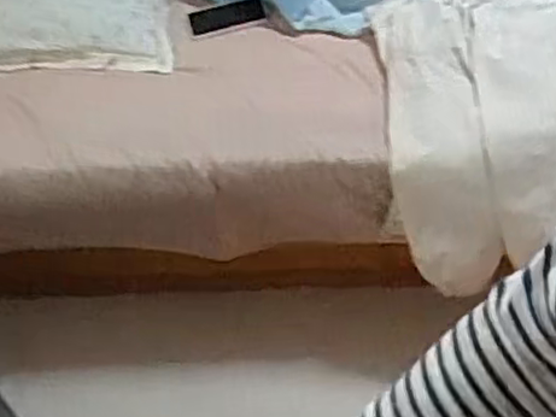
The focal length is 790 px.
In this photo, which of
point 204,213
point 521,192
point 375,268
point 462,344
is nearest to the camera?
point 462,344

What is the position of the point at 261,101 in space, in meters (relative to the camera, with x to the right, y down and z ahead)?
(-0.029, -0.194, 1.444)

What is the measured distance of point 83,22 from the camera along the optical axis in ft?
5.204

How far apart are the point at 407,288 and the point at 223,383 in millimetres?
424

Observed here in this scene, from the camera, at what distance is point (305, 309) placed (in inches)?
68.07

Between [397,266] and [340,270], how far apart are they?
11.4 centimetres

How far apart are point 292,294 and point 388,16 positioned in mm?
620

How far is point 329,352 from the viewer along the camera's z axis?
1.756 metres

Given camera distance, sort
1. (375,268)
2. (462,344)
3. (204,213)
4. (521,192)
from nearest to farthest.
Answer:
(462,344)
(521,192)
(204,213)
(375,268)

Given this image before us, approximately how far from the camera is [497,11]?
1449 mm

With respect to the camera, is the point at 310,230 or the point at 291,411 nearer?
the point at 310,230

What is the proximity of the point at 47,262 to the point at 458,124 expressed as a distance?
83.8 centimetres

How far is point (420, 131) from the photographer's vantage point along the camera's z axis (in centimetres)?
133.6

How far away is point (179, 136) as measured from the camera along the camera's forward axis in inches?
55.41

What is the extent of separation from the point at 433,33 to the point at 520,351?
1.120 meters

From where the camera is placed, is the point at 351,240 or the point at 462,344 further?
the point at 351,240

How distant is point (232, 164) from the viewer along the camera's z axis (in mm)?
1391

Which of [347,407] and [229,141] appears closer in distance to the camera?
[229,141]

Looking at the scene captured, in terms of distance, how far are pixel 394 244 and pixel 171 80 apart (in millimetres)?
525

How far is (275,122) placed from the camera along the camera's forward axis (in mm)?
1413

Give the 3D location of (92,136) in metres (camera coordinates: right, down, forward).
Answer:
(-0.320, -0.127, 1.423)

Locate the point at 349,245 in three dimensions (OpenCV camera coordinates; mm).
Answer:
(138, 70, 1521)

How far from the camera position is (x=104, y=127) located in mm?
1434
